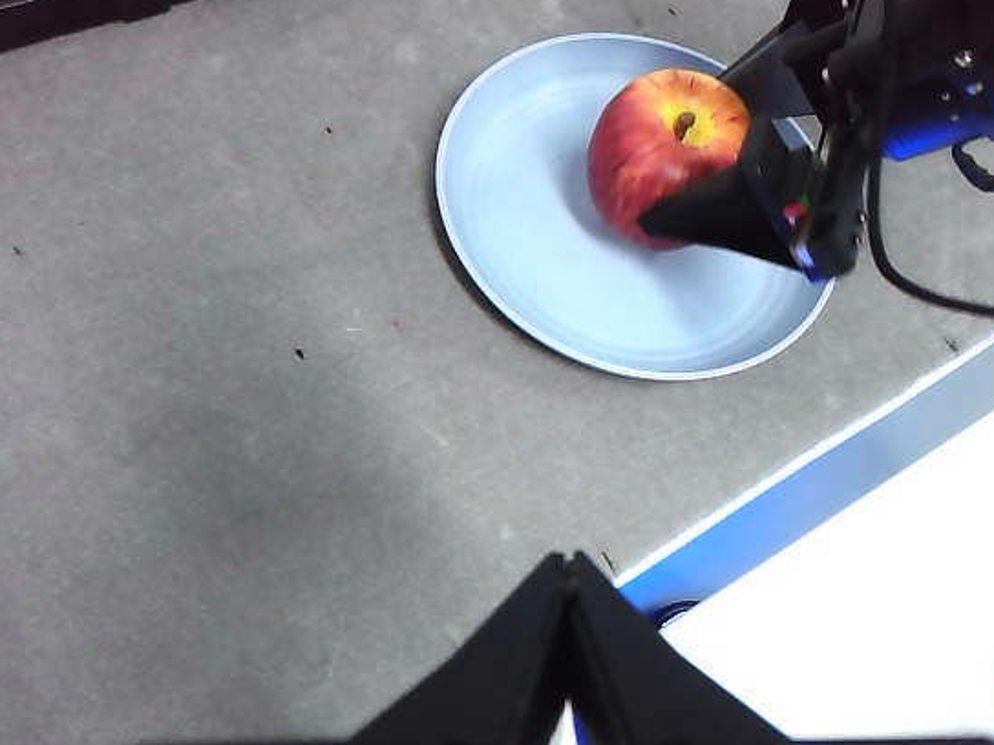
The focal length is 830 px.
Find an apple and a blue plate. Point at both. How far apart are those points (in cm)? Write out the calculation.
Apple: pixel (675, 126), depth ≈ 35.8 cm
Blue plate: pixel (695, 311), depth ≈ 39.5 cm
Gap across the image ≈ 7.6 cm
Depth gap = 39.5 - 35.8 = 3.7 cm
Total distance = √(gap across the image² + depth gap²) = √(7.6² + 3.7²) = 8.5 cm
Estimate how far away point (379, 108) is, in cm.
41.2
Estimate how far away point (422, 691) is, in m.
0.088
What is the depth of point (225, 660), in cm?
30.3
